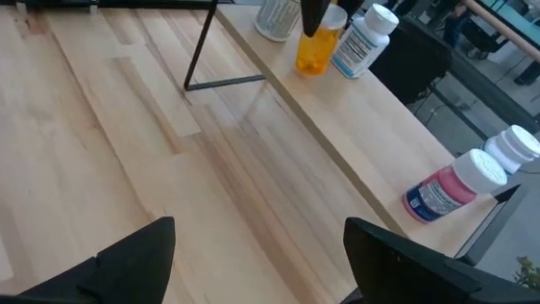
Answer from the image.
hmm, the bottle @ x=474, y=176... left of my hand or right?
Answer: Going by the photo, right.
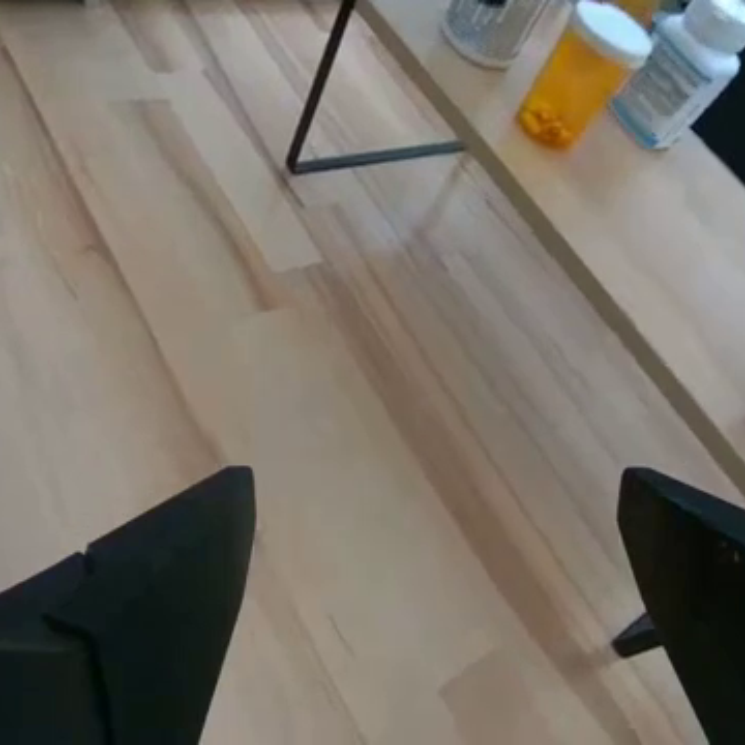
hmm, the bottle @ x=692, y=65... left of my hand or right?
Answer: Going by the photo, right.
